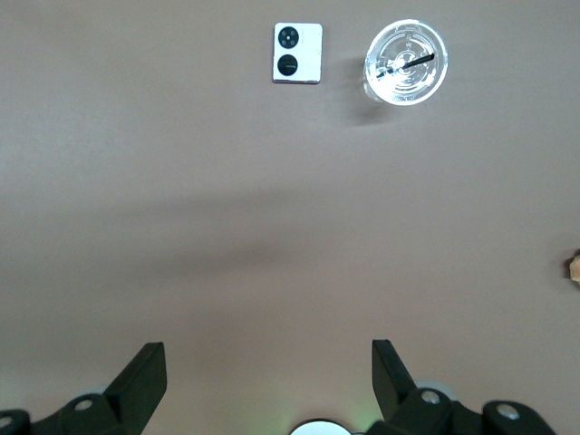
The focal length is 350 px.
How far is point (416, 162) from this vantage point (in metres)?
0.580

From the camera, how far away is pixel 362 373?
2.199 ft

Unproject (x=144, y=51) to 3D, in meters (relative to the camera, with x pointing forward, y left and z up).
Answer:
(0.562, 0.238, 0.271)

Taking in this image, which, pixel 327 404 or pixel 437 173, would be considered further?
pixel 327 404

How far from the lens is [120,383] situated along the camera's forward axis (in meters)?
0.116

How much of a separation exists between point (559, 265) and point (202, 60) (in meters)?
0.700

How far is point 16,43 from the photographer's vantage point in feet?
1.864

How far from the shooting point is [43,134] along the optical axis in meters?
0.598

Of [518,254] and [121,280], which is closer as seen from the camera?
[518,254]

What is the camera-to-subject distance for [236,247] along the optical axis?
2.056 feet

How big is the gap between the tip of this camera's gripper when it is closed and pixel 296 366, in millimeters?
557

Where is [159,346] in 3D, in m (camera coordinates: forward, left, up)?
(0.156, 0.059, -0.057)

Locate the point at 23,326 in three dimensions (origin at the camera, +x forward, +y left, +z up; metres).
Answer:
(0.683, 0.529, -0.212)

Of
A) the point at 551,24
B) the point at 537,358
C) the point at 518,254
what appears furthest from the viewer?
the point at 537,358

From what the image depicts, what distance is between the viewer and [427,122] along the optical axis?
566 millimetres

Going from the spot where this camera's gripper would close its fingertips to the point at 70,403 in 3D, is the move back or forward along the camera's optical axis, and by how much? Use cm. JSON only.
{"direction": "back", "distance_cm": 6.1}

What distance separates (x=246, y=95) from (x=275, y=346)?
456mm

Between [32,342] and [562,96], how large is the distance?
1.048 metres

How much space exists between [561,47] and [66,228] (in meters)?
0.874

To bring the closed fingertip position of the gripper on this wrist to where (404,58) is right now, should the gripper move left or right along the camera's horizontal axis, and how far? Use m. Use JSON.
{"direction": "right", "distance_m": 0.148}

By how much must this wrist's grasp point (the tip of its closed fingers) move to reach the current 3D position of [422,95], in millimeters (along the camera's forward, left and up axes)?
(266, -172, 212)

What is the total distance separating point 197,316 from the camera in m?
0.660

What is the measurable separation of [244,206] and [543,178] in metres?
0.503

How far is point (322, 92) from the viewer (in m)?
0.563

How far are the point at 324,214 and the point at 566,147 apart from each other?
40.6 cm

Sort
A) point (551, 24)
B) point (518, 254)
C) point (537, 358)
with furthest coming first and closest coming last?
1. point (537, 358)
2. point (518, 254)
3. point (551, 24)

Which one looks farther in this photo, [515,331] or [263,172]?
[515,331]
